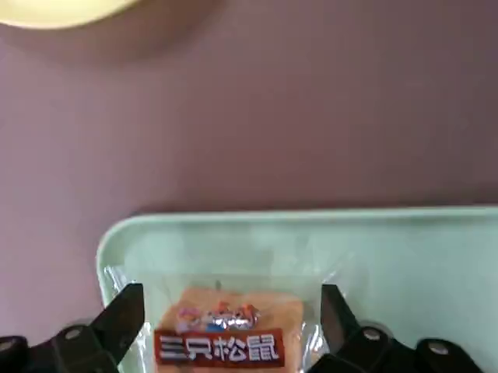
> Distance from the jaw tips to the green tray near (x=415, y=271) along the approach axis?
approx. 1.6 cm
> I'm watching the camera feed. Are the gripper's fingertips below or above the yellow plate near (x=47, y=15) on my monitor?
below
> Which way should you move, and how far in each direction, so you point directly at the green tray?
right 10.2 cm; up 0.3 cm
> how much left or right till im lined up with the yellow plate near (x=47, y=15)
left 8.9 cm
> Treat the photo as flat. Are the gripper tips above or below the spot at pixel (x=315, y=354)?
above
